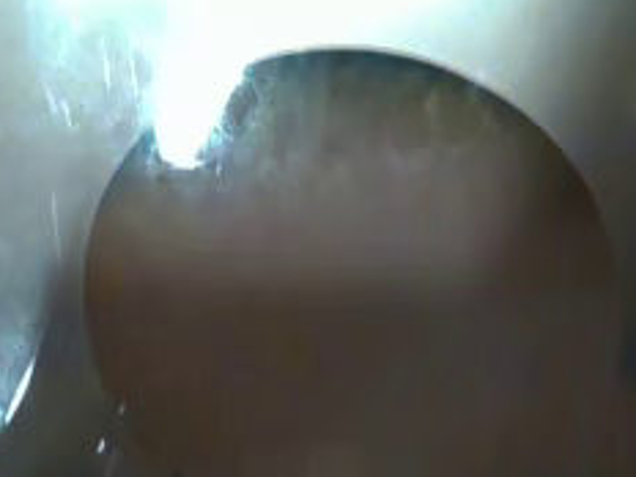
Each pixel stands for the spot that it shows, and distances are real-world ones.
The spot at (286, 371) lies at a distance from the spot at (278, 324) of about 0.5 centimetres.
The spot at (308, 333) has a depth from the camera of 7.9 centimetres.
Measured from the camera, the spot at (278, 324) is 7.9 centimetres away.
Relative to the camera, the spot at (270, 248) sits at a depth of 7.7 centimetres.
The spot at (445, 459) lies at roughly 8.1 centimetres from the camera.
